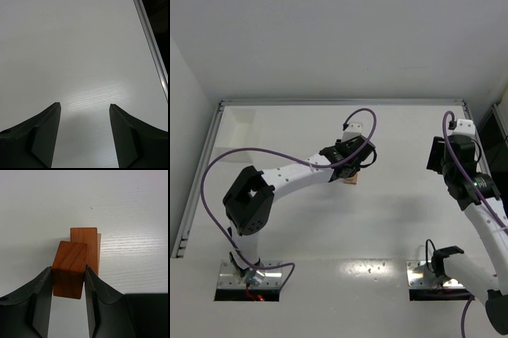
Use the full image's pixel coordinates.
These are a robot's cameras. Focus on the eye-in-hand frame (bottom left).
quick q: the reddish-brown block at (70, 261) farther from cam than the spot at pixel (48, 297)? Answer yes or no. Yes
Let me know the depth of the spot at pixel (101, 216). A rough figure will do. 267 millimeters
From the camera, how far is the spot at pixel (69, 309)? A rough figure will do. 267 millimeters
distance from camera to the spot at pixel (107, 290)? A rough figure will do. 87 millimeters
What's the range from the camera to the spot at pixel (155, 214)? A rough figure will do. 269 millimeters
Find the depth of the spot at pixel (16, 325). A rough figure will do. 58 millimeters
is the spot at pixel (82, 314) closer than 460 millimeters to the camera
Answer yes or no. Yes
